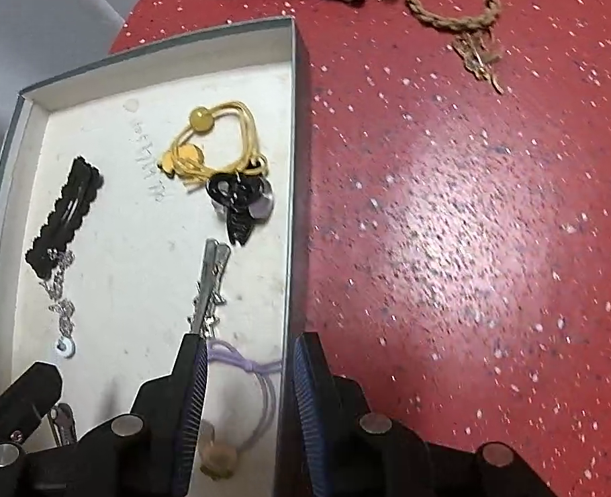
Give me the direct distance from the red bench seen at (528,222) to pixel (113,122). Reply in plain English. Answer: It comes to 0.250 m.
How far is pixel (339,43) beyond the red bench seen at (528,222) as seen from the camera? Reply in plain English. Answer: by 0.041 m
Guess how far pixel (113,122) is from the lens. Reply in plain English. Answer: Looks like 0.241 m.
depth from camera for pixel (520,59)
Reply in plain English. Answer: Depth: 0.194 m.
